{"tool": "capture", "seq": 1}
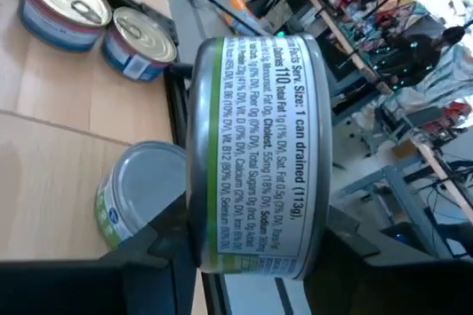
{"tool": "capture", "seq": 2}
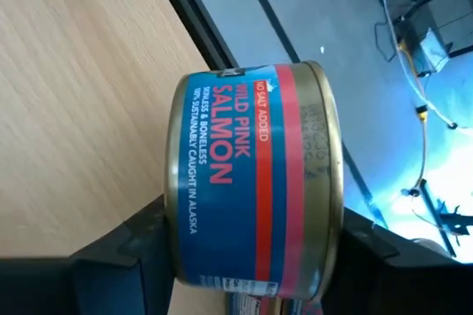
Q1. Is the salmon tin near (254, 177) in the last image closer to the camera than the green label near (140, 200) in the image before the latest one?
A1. yes

